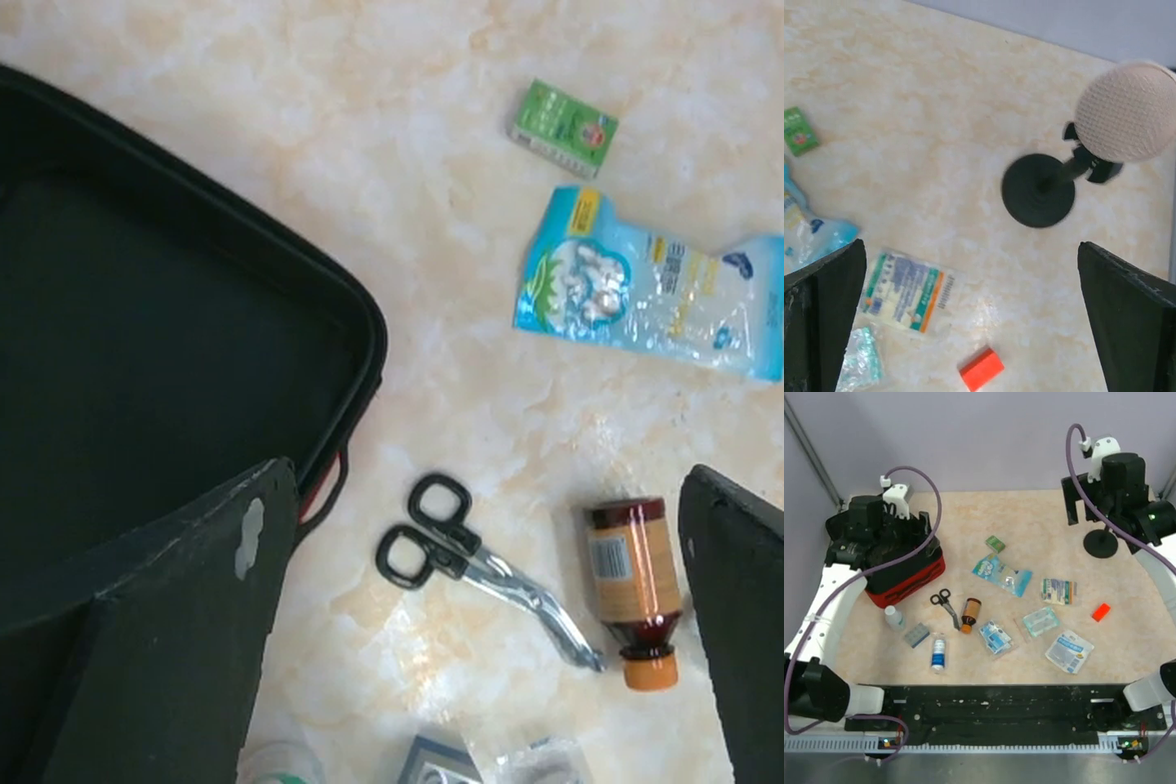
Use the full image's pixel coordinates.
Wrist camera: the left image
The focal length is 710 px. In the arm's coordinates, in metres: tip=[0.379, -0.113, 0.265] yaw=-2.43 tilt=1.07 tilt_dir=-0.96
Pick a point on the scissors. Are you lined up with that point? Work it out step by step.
Scissors: pixel (470, 564)
Going straight down, the gripper lands at: (401, 511)
Error right in the picture ≈ 0.039 m
Error up in the picture ≈ -0.028 m
Picture right, in the arm's axes = (cos(yaw), sin(yaw)) = (cos(-2.43), sin(-2.43)) = (-0.757, -0.653)
Picture up, in the arm's axes = (-sin(yaw), cos(yaw)) = (0.653, -0.757)
Move = error right · picture right + error up · picture up = 0.039 · (-0.757, -0.653) + (-0.028) · (0.653, -0.757) = (-0.048, -0.004) m
Target = tip + move = (0.379, -0.113) + (-0.048, -0.004) = (0.331, -0.117) m
Length of the move = √((-0.048)² + (-0.004)²) = 0.048 m
Lined up (within 0.02 m)? 0.048 ≥ 0.02, so no
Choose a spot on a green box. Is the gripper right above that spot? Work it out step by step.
Green box: pixel (561, 128)
Going straight down, the gripper lands at: (401, 511)
Error right in the picture ≈ 0.088 m
Error up in the picture ≈ 0.224 m
Picture right, in the arm's axes = (cos(yaw), sin(yaw)) = (cos(-2.43), sin(-2.43)) = (-0.757, -0.653)
Picture up, in the arm's axes = (-sin(yaw), cos(yaw)) = (0.653, -0.757)
Move = error right · picture right + error up · picture up = 0.088 · (-0.757, -0.653) + 0.224 · (0.653, -0.757) = (0.080, -0.227) m
Target = tip + move = (0.379, -0.113) + (0.080, -0.227) = (0.459, -0.340) m
Length of the move = √(0.080² + (-0.227)²) = 0.241 m
Lined up (within 0.02 m)? 0.241 ≥ 0.02, so no
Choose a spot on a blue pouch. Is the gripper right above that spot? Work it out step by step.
Blue pouch: pixel (650, 286)
Going straight down, the gripper lands at: (401, 511)
Error right in the picture ≈ 0.140 m
Error up in the picture ≈ 0.129 m
Picture right, in the arm's axes = (cos(yaw), sin(yaw)) = (cos(-2.43), sin(-2.43)) = (-0.757, -0.653)
Picture up, in the arm's axes = (-sin(yaw), cos(yaw)) = (0.653, -0.757)
Move = error right · picture right + error up · picture up = 0.140 · (-0.757, -0.653) + 0.129 · (0.653, -0.757) = (-0.022, -0.189) m
Target = tip + move = (0.379, -0.113) + (-0.022, -0.189) = (0.357, -0.302) m
Length of the move = √((-0.022)² + (-0.189)²) = 0.190 m
Lined up (within 0.02 m)? 0.190 ≥ 0.02, so no
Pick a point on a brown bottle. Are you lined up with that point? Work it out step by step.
Brown bottle: pixel (634, 588)
Going straight down, the gripper lands at: (401, 511)
Error right in the picture ≈ 0.119 m
Error up in the picture ≈ -0.040 m
Picture right, in the arm's axes = (cos(yaw), sin(yaw)) = (cos(-2.43), sin(-2.43)) = (-0.757, -0.653)
Picture up, in the arm's axes = (-sin(yaw), cos(yaw)) = (0.653, -0.757)
Move = error right · picture right + error up · picture up = 0.119 · (-0.757, -0.653) + (-0.040) · (0.653, -0.757) = (-0.116, -0.047) m
Target = tip + move = (0.379, -0.113) + (-0.116, -0.047) = (0.263, -0.160) m
Length of the move = √((-0.116)² + (-0.047)²) = 0.125 m
Lined up (within 0.02 m)? 0.125 ≥ 0.02, so no
